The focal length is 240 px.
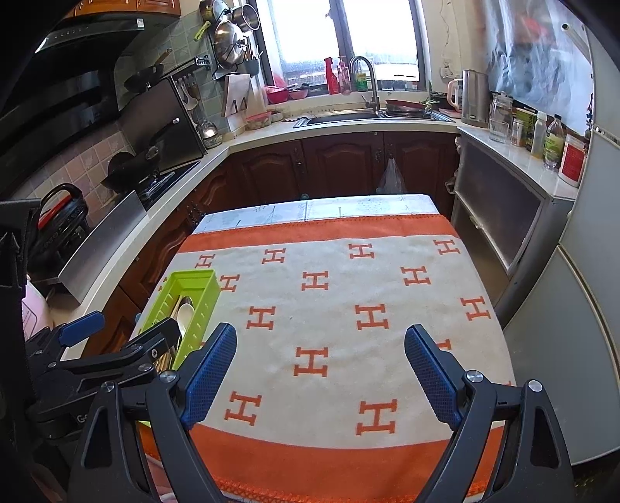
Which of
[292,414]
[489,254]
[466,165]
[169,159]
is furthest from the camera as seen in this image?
[169,159]

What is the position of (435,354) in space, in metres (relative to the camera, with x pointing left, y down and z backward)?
(-0.049, 0.037, -0.088)

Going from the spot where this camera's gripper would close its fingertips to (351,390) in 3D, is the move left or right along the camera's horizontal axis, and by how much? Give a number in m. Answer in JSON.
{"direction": "right", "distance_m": 0.037}

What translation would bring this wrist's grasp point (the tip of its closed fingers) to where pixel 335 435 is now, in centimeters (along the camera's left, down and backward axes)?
(-1.6, 16.5, -10.1)

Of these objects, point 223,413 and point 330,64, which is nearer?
point 223,413

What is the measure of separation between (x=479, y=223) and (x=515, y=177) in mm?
285

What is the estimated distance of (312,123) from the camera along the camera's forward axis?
105.5 centimetres

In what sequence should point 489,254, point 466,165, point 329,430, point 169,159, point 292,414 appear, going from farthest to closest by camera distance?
point 169,159
point 466,165
point 489,254
point 292,414
point 329,430

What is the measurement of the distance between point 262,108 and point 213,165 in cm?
70.0

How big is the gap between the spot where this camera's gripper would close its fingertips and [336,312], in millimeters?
237

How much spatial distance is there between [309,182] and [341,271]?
0.79m

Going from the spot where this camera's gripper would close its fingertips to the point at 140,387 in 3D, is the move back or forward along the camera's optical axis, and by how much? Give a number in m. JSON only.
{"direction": "back", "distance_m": 0.064}

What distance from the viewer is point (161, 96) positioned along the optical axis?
25.34 inches

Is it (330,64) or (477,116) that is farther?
(330,64)

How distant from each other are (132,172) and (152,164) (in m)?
0.09

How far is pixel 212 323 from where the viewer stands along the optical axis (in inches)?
14.86

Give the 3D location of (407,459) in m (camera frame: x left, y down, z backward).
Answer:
(-0.099, 0.221, -0.192)

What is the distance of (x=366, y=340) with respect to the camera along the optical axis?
1.050 feet

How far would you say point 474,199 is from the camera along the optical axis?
0.81 meters

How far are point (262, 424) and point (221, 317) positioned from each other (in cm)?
20.3

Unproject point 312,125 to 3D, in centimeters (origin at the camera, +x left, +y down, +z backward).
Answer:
(3.8, -63.3, -94.2)

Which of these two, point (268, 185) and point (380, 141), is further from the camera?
point (268, 185)

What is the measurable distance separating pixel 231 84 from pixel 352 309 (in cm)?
120.4

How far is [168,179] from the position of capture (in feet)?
2.58

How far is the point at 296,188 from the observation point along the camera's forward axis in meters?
1.11

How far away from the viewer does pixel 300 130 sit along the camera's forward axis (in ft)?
3.00

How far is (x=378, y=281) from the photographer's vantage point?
39.3 cm
